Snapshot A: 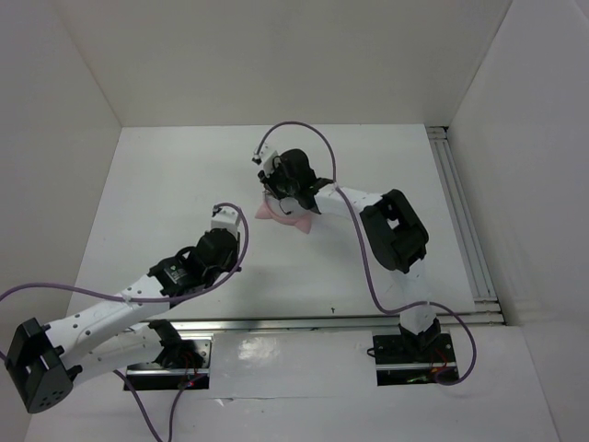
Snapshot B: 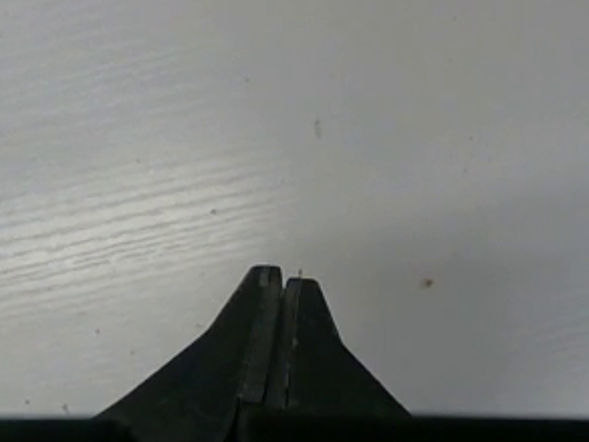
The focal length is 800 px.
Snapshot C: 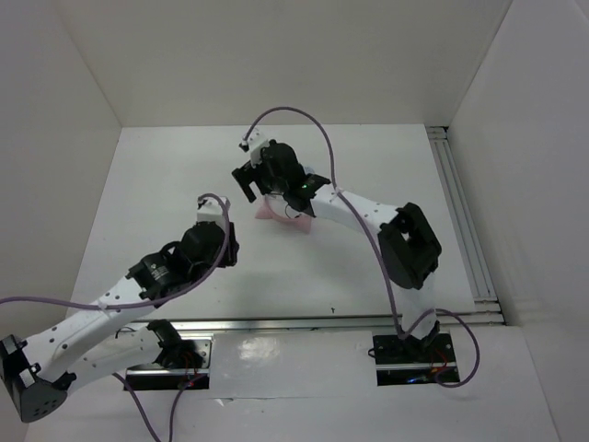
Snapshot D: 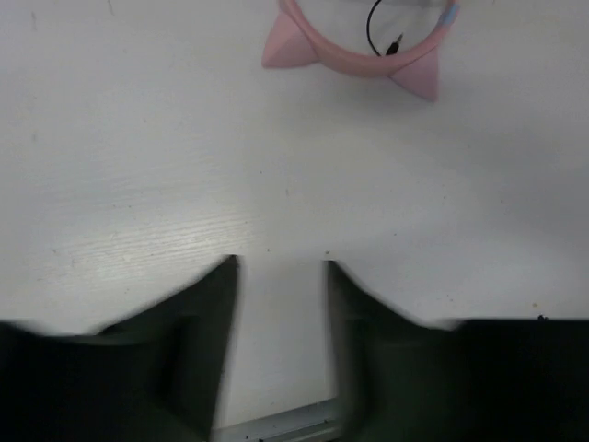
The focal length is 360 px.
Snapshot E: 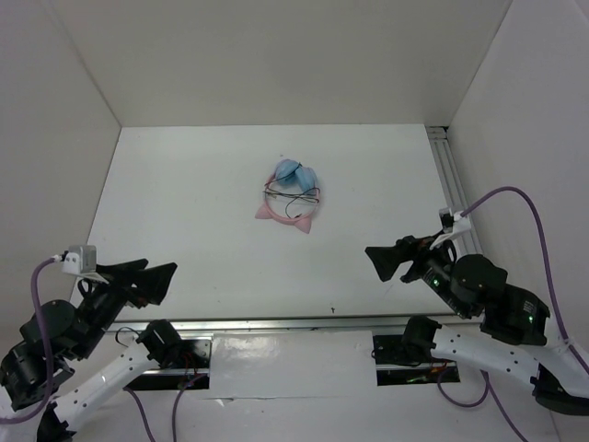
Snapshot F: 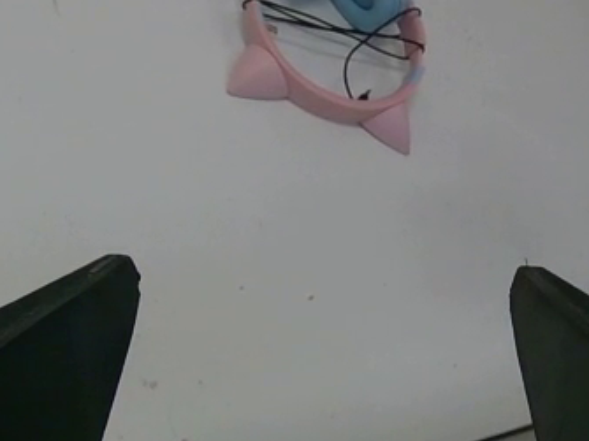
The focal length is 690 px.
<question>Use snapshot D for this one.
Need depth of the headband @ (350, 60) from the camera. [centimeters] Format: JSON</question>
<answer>{"estimate_cm": 31.7}</answer>
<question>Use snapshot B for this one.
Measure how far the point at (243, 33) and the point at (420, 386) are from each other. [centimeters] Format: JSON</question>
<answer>{"estimate_cm": 13.4}</answer>
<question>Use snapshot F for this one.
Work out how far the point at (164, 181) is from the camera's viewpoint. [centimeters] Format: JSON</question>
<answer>{"estimate_cm": 49.4}</answer>
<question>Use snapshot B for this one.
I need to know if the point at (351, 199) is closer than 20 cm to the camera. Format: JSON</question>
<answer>{"estimate": false}</answer>
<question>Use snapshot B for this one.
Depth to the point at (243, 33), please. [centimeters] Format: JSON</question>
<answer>{"estimate_cm": 27.0}</answer>
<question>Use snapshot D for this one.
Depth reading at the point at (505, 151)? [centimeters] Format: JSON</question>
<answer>{"estimate_cm": 35.7}</answer>
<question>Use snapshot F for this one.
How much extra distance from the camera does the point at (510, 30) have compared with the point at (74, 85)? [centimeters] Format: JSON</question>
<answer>{"estimate_cm": 28.8}</answer>
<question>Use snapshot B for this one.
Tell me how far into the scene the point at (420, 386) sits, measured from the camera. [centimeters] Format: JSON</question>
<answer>{"estimate_cm": 26.7}</answer>
